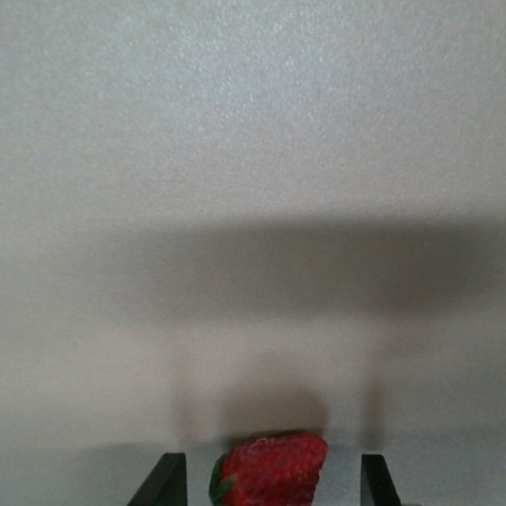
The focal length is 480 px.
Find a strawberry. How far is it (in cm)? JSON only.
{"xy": [264, 482], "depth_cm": 14.2}
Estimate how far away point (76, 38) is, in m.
0.126
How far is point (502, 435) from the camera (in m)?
0.153
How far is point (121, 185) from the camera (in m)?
0.136
